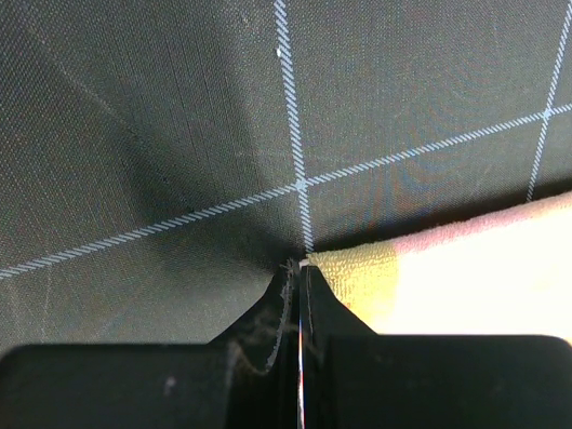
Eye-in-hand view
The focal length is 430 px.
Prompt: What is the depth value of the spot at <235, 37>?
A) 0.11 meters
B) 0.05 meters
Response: A

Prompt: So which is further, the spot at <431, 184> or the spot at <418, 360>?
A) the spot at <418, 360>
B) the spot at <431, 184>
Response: B

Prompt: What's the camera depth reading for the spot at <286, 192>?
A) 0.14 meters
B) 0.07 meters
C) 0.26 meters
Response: A

